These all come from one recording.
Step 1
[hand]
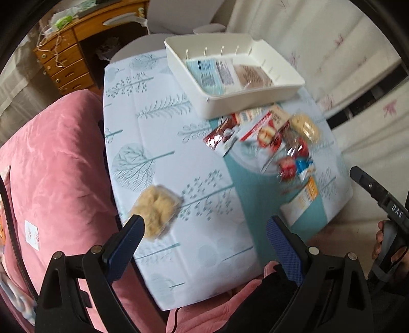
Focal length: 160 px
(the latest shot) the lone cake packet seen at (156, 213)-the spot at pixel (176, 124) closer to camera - The lone cake packet seen at (156, 213).
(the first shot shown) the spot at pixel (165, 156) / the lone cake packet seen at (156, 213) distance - 0.110 m.
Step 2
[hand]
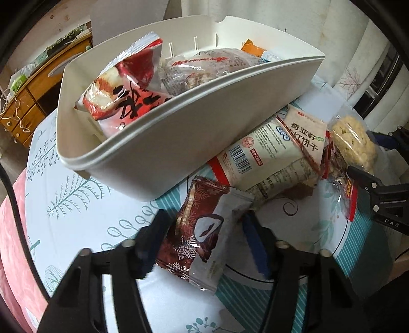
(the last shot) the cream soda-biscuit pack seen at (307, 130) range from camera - 0.149 m.
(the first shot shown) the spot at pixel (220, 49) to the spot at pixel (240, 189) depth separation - 0.078 m.
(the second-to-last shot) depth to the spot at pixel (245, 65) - 0.343 m.
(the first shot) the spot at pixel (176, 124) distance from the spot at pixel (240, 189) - 0.186 m.
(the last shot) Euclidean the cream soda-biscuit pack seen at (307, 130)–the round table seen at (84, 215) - 0.259 m.
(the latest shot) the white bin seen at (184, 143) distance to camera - 0.088 m.
